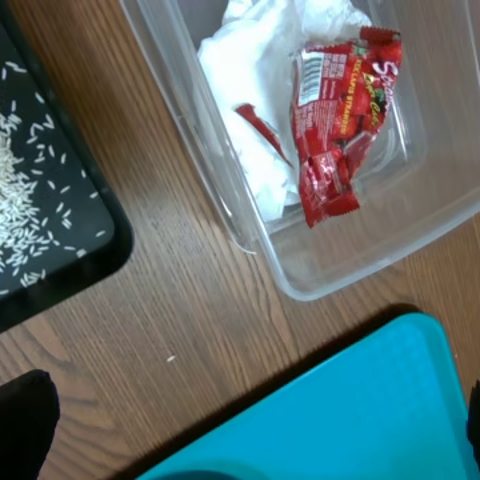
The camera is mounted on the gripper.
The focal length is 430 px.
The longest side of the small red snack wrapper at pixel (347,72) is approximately 11.2 cm.
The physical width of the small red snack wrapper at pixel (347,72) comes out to 5.9 cm.
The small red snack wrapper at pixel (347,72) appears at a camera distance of 26.7 cm.
